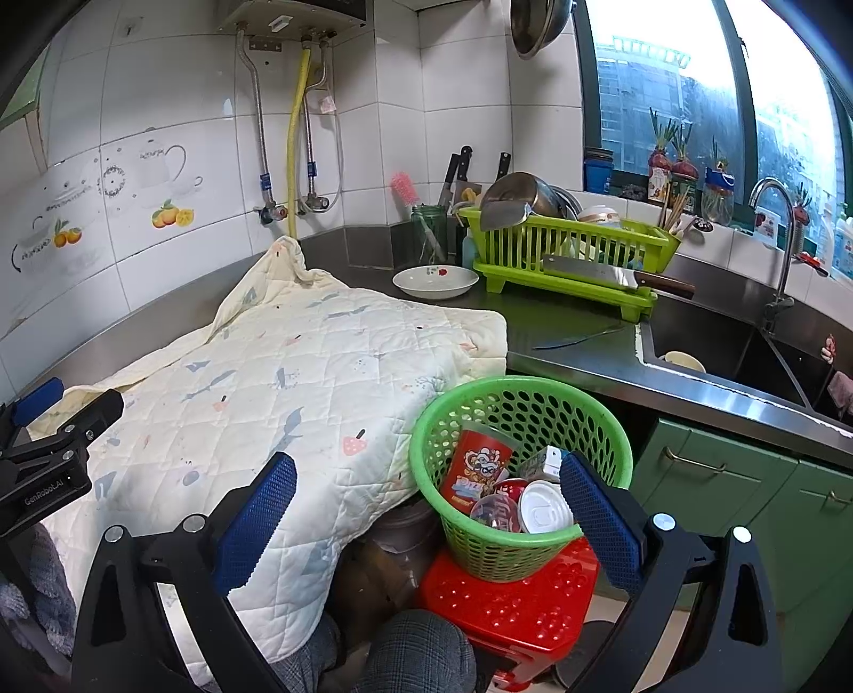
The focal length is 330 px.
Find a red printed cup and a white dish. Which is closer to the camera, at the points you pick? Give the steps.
Red printed cup: at (477, 468), depth ≈ 39.9 cm
White dish: at (434, 281), depth ≈ 73.2 cm
Compare the depths: 39.9 < 73.2
Answer: red printed cup
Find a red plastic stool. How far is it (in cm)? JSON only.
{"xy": [512, 603], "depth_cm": 39.1}
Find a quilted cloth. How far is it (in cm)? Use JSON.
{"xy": [298, 373], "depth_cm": 43.3}
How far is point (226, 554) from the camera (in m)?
0.06
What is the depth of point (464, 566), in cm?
43.8
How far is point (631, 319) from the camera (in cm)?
54.7
